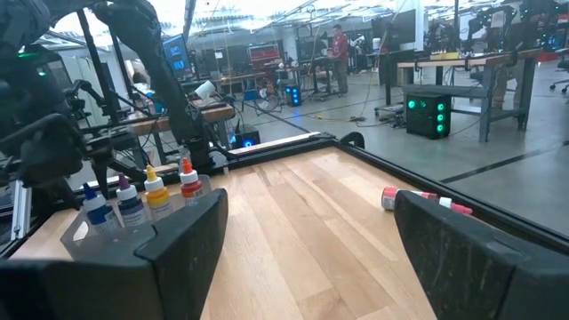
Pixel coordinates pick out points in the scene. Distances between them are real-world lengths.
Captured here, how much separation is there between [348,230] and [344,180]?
181 millimetres

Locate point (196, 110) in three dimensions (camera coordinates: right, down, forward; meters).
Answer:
(-0.209, -0.117, 0.689)

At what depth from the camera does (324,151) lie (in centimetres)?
78.7

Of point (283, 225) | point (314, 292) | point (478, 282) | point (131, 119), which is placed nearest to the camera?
point (478, 282)

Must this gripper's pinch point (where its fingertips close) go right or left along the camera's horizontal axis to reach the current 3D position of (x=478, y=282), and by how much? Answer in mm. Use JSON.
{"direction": "right", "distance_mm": 35}

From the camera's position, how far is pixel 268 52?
466.4 centimetres

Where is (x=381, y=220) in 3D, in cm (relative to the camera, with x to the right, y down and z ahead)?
(15.0, 9.4, 43.9)

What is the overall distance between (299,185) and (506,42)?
3046 mm

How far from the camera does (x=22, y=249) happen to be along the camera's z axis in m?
0.52

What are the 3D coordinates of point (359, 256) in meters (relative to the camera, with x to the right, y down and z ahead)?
(0.098, 0.126, 0.371)

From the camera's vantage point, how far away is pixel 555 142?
2.56 metres

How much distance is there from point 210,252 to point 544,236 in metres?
0.41

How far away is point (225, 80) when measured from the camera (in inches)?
175.03

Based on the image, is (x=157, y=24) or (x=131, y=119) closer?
(x=157, y=24)

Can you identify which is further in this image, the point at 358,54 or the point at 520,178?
the point at 358,54

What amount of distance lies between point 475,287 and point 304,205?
455 mm

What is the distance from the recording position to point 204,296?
0.09 m

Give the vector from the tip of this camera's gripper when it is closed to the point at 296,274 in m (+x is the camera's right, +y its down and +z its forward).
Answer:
(0.005, 0.125, 0.249)

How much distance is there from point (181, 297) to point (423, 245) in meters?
0.07

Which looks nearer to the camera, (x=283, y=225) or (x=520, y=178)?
(x=283, y=225)

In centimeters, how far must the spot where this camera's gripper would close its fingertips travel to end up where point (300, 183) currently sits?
50.8

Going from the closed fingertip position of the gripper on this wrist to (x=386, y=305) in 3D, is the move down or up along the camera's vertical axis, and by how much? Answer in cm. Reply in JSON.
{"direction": "down", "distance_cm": 13.3}

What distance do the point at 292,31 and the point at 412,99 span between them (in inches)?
94.33

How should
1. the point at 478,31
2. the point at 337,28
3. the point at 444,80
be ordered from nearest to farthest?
the point at 478,31
the point at 444,80
the point at 337,28

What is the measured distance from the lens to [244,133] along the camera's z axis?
9.180ft

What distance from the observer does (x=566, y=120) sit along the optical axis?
3.03 metres

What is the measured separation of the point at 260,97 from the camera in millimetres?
4862
